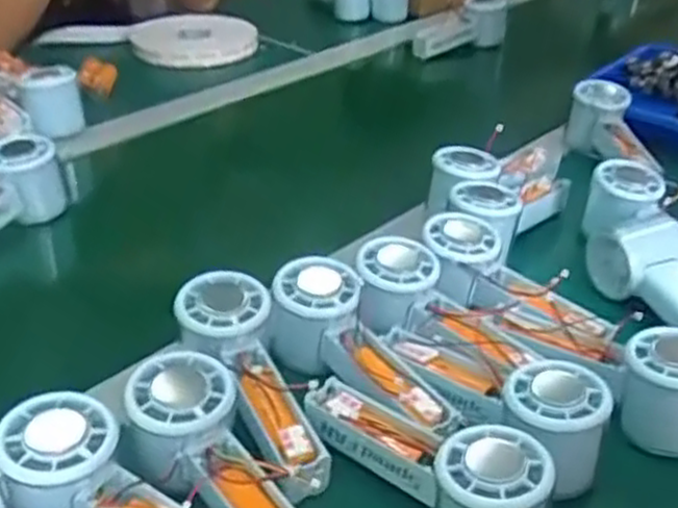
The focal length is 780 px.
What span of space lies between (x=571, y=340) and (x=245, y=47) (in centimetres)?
68.2

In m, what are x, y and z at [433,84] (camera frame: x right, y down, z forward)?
(0.143, -0.255, 1.185)

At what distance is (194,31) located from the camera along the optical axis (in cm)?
104.6

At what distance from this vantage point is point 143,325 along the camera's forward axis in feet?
4.730

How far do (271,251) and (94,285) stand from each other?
1.018 feet

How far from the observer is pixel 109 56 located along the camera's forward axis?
3.389ft

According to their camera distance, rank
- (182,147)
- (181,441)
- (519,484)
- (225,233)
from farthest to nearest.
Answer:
(225,233), (182,147), (181,441), (519,484)

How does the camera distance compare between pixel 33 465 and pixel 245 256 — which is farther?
pixel 245 256

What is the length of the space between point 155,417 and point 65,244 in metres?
0.355

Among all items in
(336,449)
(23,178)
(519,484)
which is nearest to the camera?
(519,484)

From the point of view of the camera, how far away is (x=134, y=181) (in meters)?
1.247

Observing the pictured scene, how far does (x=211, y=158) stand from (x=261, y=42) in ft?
0.878

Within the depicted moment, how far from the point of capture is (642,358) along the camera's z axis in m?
0.453

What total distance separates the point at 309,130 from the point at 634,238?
782 millimetres

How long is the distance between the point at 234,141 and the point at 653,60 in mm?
654

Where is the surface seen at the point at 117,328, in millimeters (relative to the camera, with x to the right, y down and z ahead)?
(-399, 135, 1428)

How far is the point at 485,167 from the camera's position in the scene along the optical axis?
656 mm

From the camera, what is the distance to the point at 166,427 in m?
0.402

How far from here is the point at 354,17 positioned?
1.190 m

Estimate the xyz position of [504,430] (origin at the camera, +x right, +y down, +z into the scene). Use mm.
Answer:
(85, 91, 398)

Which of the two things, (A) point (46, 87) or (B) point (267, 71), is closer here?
(A) point (46, 87)

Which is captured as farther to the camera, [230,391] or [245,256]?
[245,256]

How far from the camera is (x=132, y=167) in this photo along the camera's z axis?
4.030ft
